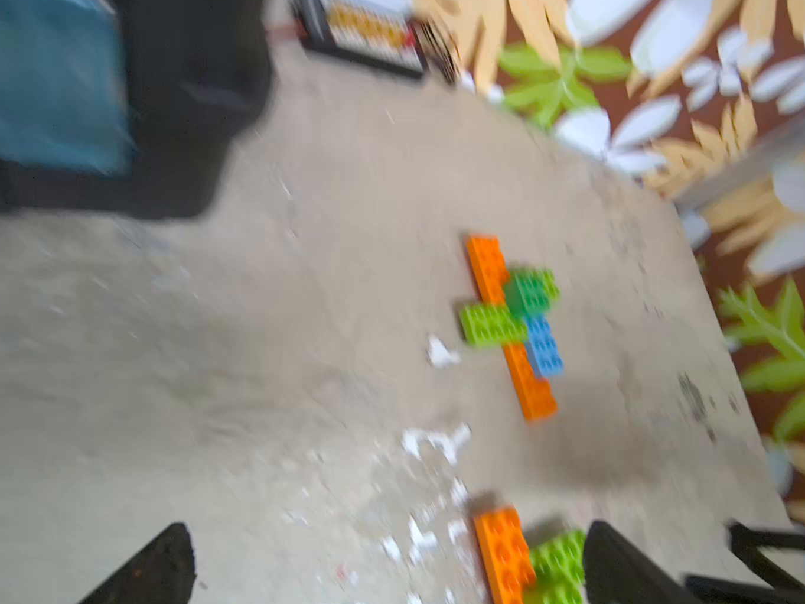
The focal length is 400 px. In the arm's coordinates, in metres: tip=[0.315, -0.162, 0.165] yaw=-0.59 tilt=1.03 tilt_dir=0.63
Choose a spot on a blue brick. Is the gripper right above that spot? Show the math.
Blue brick: pixel (544, 358)
Spot straight below the gripper: (254, 541)
Gap right in the image ≈ 0.225 m
Gap up in the image ≈ 0.133 m
Image right, in the arm's axes = (cos(yaw), sin(yaw)) = (cos(-0.59), sin(-0.59)) = (0.831, -0.556)
Image up, in the arm's axes = (-sin(yaw), cos(yaw)) = (0.556, 0.831)
Move = gap right × image right + gap up × image up = 0.225 × (0.831, -0.556) + 0.133 × (0.556, 0.831) = (0.261, -0.015) m
New position = tip + move = (0.315, -0.162) + (0.261, -0.015) = (0.576, -0.177) m
Distance to move = √(0.261² + (-0.015)²) = 0.261 m
Lined up (within 0.02 m)? 0.261 ≥ 0.02, so no
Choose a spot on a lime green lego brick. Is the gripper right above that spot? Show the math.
Lime green lego brick: pixel (552, 599)
Spot straight below the gripper: (254, 541)
Gap right in the image ≈ 0.182 m
Gap up in the image ≈ -0.032 m
Image right, in the arm's axes = (cos(yaw), sin(yaw)) = (cos(-0.59), sin(-0.59)) = (0.831, -0.556)
Image up, in the arm's axes = (-sin(yaw), cos(yaw)) = (0.556, 0.831)
Move = gap right × image right + gap up × image up = 0.182 × (0.831, -0.556) + (-0.032) × (0.556, 0.831) = (0.133, -0.128) m
New position = tip + move = (0.315, -0.162) + (0.133, -0.128) = (0.448, -0.290) m
Distance to move = √(0.133² + (-0.128)²) = 0.185 m
Lined up (within 0.02 m)? 0.185 ≥ 0.02, so no
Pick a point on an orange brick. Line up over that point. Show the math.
Orange brick: pixel (505, 550)
Spot straight below the gripper: (254, 541)
Gap right in the image ≈ 0.159 m
Gap up in the image ≈ -0.006 m
Image right, in the arm's axes = (cos(yaw), sin(yaw)) = (cos(-0.59), sin(-0.59)) = (0.831, -0.556)
Image up, in the arm's axes = (-sin(yaw), cos(yaw)) = (0.556, 0.831)
Move = gap right × image right + gap up × image up = 0.159 × (0.831, -0.556) + (-0.006) × (0.556, 0.831) = (0.129, -0.093) m
New position = tip + move = (0.315, -0.162) + (0.129, -0.093) = (0.444, -0.255) m
Distance to move = √(0.129² + (-0.093)²) = 0.159 m
Lined up before the move (within 0.02 m)? 0.159 ≥ 0.02, so no
